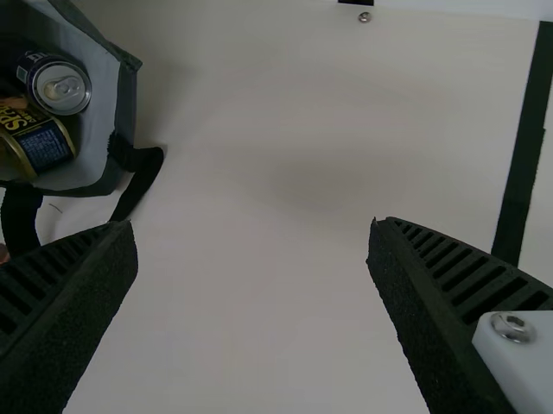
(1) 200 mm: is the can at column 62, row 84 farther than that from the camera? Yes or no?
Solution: yes
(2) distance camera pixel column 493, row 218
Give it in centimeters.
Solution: 26.3 cm.
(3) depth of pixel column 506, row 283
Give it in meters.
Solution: Looks like 0.076 m.
